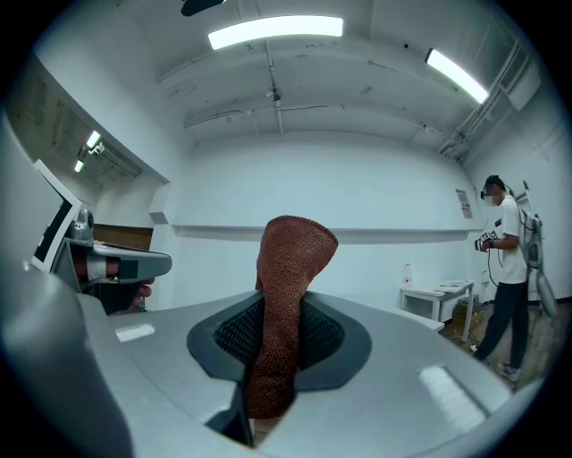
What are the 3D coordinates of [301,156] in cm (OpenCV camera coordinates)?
(20.4, -92.3, 167.6)

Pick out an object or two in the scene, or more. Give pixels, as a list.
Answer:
- person (506, 267)
- cloth (284, 304)

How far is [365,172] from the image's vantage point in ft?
5.025

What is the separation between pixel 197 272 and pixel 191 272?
0.112 metres

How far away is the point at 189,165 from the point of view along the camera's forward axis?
189.1 cm

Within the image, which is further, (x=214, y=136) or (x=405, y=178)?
(x=214, y=136)

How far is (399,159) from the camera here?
5.074 feet

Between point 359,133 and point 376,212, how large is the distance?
4.441 ft

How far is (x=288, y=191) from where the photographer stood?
60.99 inches

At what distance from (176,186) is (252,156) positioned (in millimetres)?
1267

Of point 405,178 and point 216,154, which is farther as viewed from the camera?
point 216,154

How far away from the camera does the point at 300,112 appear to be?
5.069 feet

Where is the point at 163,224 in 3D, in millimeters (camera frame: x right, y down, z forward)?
(-1778, -19, 1553)

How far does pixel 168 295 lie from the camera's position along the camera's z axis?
1.422 m

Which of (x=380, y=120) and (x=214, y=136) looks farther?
(x=214, y=136)

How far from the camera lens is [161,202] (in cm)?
152.2

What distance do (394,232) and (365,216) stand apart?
1.666ft

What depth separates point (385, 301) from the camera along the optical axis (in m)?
1.227
